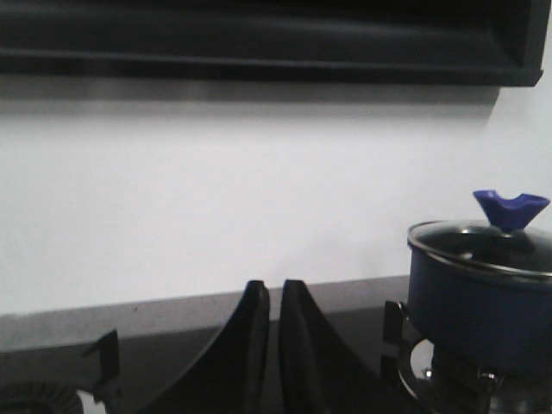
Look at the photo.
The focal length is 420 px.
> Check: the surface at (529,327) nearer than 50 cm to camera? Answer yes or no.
Yes.
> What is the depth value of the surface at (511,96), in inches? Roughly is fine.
In this image, the depth of the surface at (511,96) is roughly 27 in.
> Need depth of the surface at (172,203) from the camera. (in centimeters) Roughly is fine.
Measured from the camera, the surface at (172,203) is 58 cm away.
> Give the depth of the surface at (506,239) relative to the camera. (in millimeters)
Measured from the camera, the surface at (506,239) is 376 mm away.
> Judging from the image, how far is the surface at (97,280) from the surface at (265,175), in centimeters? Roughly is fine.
From the surface at (97,280) to the surface at (265,175) it is 27 cm.
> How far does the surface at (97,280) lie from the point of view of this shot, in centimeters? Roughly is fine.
The estimated depth of the surface at (97,280) from the camera is 58 cm.
